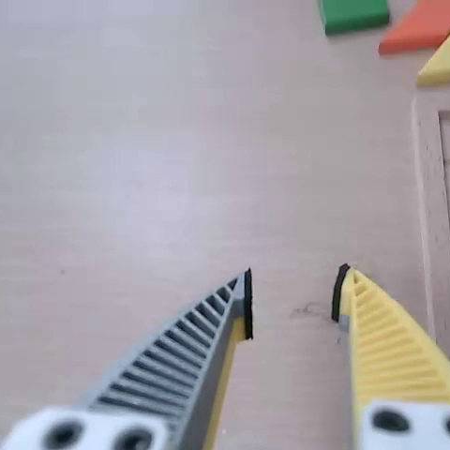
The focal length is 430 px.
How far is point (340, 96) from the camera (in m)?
0.215
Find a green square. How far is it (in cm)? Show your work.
Pixel: (343, 16)
Edge pixels: (322, 17), (388, 17)
Size in pixels = 388 - 322 = 66 px
Actual size ~ 3.5 cm
Distance = focal length * actual size / size in pixels = 430 * 3.5 / 66 = 22.8 cm
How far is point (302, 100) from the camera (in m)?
0.216
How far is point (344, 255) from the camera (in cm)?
18.5
